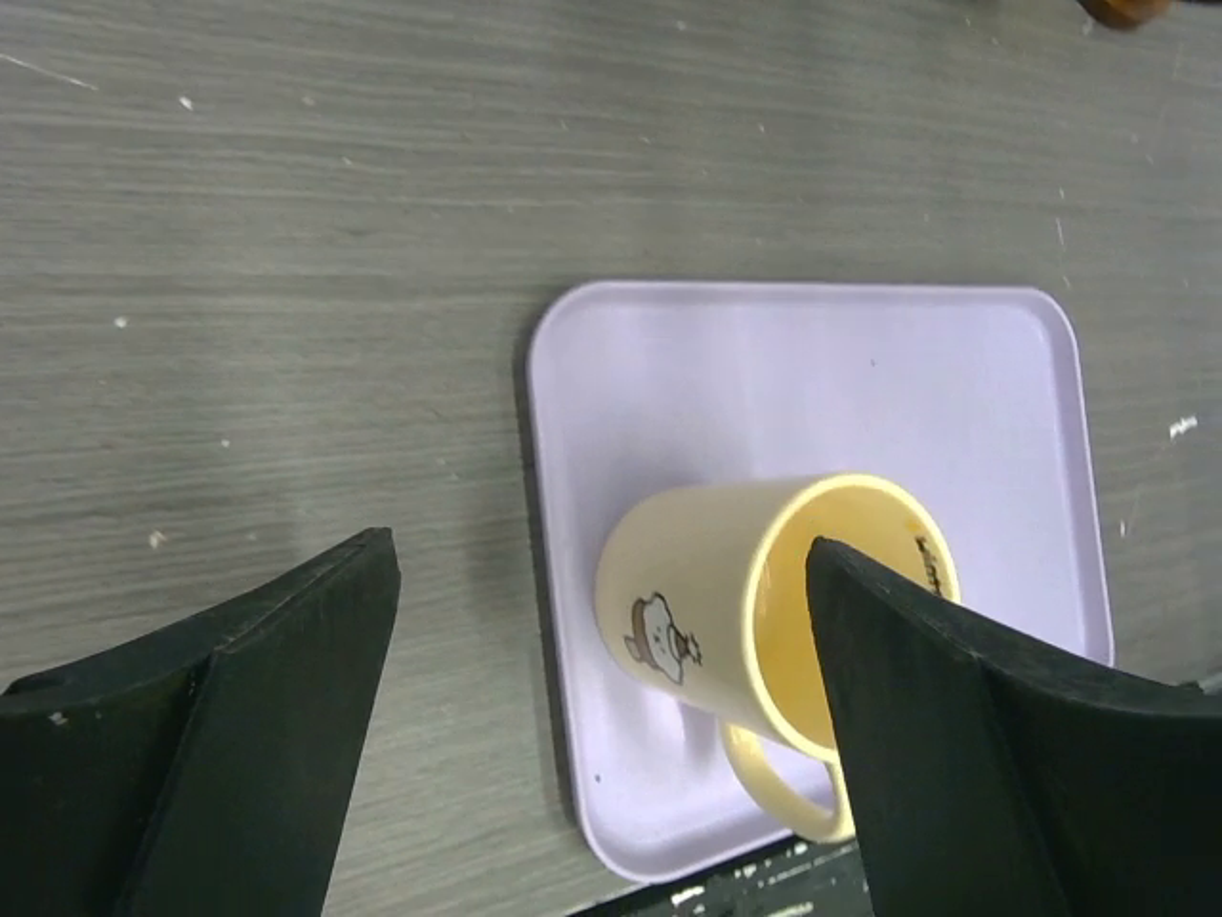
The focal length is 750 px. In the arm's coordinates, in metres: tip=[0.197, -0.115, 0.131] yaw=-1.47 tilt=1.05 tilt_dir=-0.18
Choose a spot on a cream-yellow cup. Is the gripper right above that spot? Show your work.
Cream-yellow cup: pixel (701, 612)
Where the gripper would land: (450, 542)
Error right in the image ≈ 0.052 m
Error up in the image ≈ -0.018 m
Image right, in the arm's axes = (cos(yaw), sin(yaw)) = (cos(-1.47), sin(-1.47)) = (0.101, -0.995)
Image up, in the arm's axes = (-sin(yaw), cos(yaw)) = (0.995, 0.101)
Move = error right × image right + error up × image up = 0.052 × (0.101, -0.995) + (-0.018) × (0.995, 0.101) = (-0.013, -0.054) m
Goal = tip + move = (0.197, -0.115) + (-0.013, -0.054) = (0.184, -0.169) m
Length of the move = √((-0.013)² + (-0.054)²) = 0.056 m
Lined up (within 0.02 m)? 0.056 ≥ 0.02, so no
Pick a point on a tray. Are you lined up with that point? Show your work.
Tray: pixel (944, 390)
Where the gripper would land: (450, 542)
Error right in the image ≈ 0.238 m
Error up in the image ≈ 0.074 m
Image right, in the arm's axes = (cos(yaw), sin(yaw)) = (cos(-1.47), sin(-1.47)) = (0.101, -0.995)
Image up, in the arm's axes = (-sin(yaw), cos(yaw)) = (0.995, 0.101)
Move = error right × image right + error up × image up = 0.238 × (0.101, -0.995) + 0.074 × (0.995, 0.101) = (0.098, -0.229) m
Goal = tip + move = (0.197, -0.115) + (0.098, -0.229) = (0.295, -0.344) m
Length of the move = √(0.098² + (-0.229)²) = 0.249 m
Lined up (within 0.02 m)? 0.249 ≥ 0.02, so no
